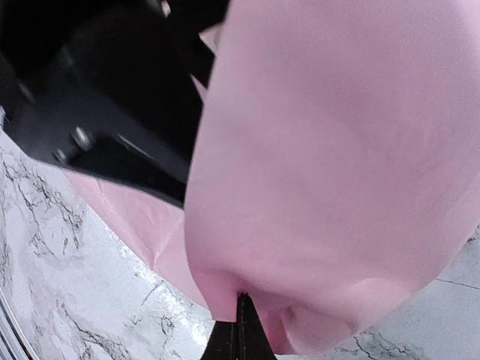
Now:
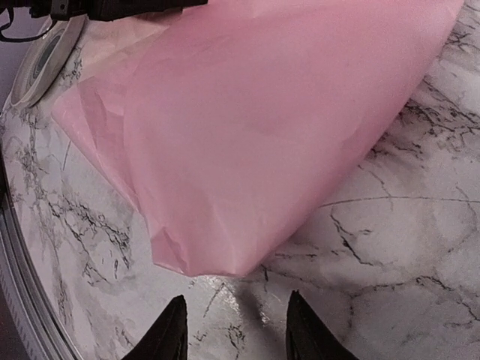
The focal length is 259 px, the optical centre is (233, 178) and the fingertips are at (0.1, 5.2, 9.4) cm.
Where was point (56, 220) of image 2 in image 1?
[9, 183]
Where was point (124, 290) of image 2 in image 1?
[70, 268]
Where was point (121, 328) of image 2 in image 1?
[62, 301]
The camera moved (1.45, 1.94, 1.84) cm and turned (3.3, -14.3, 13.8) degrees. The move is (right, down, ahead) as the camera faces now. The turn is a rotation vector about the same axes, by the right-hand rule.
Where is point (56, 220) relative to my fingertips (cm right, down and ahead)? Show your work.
In image 1: (9, 183)
Lens distortion: too large to triangulate
Depth ≈ 19.2 cm
Right of the camera ≈ -15.9 cm
Down from the camera ≈ 3.8 cm
From the fingertips = (right, down, depth) - fingertips = (-15.9, 3.8, 19.2) - (0.1, 5.2, 9.4) = (-16.0, -1.4, 9.8) cm
Between the fingers? no
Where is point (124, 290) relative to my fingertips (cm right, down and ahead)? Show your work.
In image 1: (70, 268)
Lens distortion: too large to triangulate
Depth ≈ 14.3 cm
Right of the camera ≈ -6.9 cm
Down from the camera ≈ 7.1 cm
From the fingertips = (right, down, depth) - fingertips = (-6.9, 7.1, 14.3) - (0.1, 5.2, 9.4) = (-7.0, 1.9, 4.9) cm
Between the fingers? no
